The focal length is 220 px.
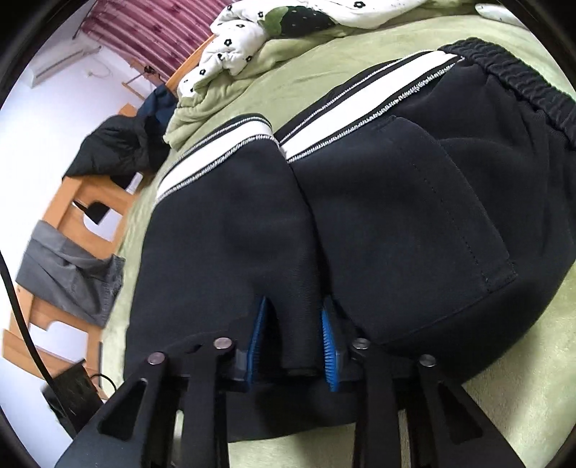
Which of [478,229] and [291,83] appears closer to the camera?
[478,229]

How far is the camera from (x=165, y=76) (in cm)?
158.0

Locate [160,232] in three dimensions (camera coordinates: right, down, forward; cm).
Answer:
(-13.3, -1.3, 19.6)

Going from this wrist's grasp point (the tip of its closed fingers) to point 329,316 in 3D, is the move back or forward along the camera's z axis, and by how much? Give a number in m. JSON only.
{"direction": "back", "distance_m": 0.034}

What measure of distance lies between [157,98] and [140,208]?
0.55m

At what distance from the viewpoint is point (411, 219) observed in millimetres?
109

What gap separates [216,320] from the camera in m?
0.13

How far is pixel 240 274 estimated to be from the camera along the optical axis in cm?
13.5

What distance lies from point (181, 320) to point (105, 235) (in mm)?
912

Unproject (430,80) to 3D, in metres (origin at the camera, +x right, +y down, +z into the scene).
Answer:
(0.097, -0.117, 0.100)

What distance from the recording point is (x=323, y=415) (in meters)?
0.09

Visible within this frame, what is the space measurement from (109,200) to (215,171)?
2.837 ft

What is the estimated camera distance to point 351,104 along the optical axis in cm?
15.2

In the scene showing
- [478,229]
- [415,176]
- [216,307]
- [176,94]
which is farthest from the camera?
[176,94]

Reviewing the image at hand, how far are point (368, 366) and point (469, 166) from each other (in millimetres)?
111

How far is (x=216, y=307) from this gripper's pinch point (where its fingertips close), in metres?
0.05

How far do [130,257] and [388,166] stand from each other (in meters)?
0.69

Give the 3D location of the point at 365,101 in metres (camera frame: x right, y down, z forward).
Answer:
(0.058, -0.114, 0.142)

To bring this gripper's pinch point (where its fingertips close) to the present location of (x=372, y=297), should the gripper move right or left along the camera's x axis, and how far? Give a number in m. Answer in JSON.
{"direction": "right", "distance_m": 0.042}

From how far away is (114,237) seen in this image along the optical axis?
26.39 inches

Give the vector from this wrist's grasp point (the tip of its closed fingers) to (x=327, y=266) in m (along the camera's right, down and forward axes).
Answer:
(0.020, -0.024, 0.003)

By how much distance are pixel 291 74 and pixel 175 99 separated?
2.466ft

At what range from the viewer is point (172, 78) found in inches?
27.48

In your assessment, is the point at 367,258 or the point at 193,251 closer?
the point at 367,258

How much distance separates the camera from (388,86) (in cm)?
12.7

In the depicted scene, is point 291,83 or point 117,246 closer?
point 291,83

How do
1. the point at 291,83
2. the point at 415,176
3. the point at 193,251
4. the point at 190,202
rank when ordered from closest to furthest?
1. the point at 415,176
2. the point at 193,251
3. the point at 190,202
4. the point at 291,83
